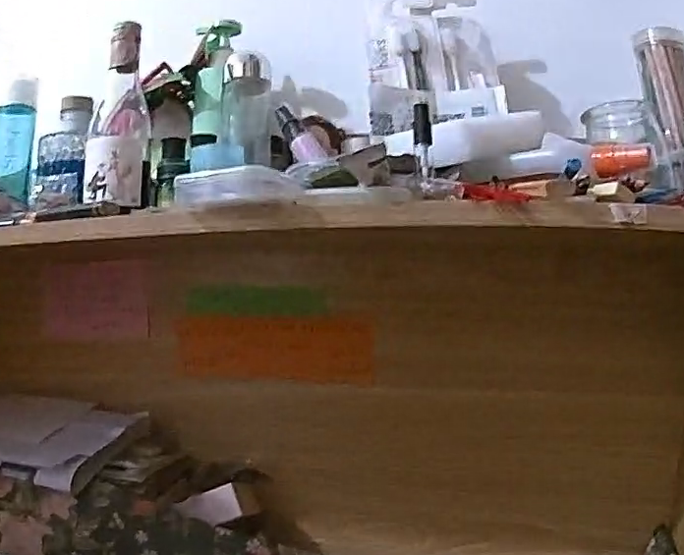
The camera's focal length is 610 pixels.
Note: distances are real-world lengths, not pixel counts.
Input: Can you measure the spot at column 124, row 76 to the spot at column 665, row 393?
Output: 552 millimeters.
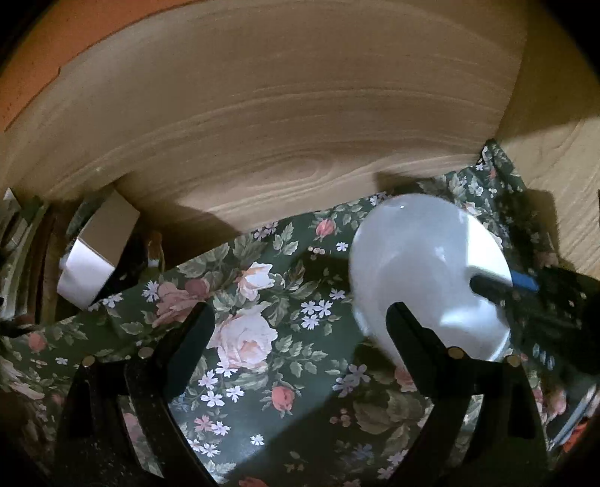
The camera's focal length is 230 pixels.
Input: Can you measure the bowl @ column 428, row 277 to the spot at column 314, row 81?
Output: 175 millimeters.
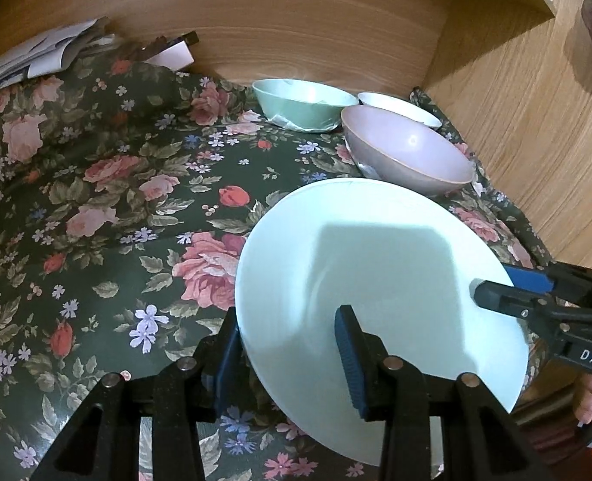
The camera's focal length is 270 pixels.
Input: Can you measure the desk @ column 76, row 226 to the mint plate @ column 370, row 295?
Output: 218 millimeters.
